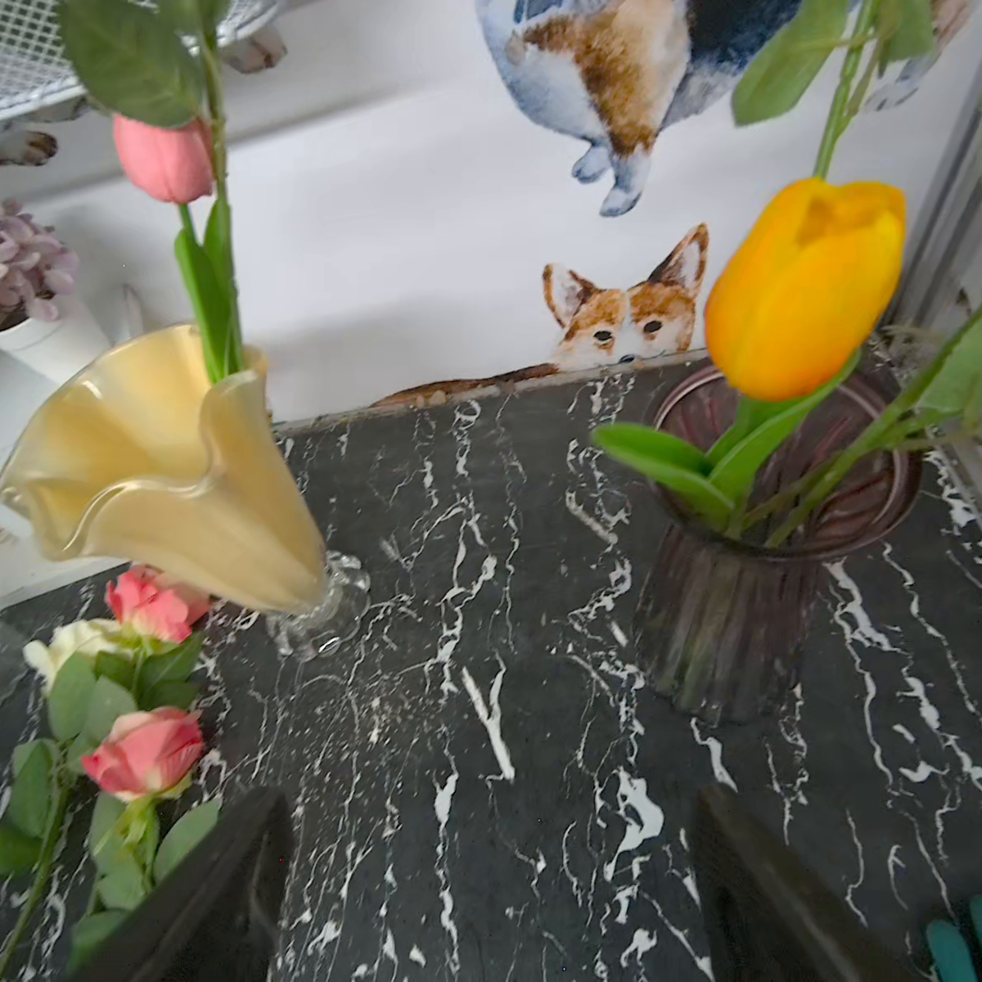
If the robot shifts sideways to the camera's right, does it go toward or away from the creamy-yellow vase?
away from
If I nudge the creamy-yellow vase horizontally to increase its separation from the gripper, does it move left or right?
left
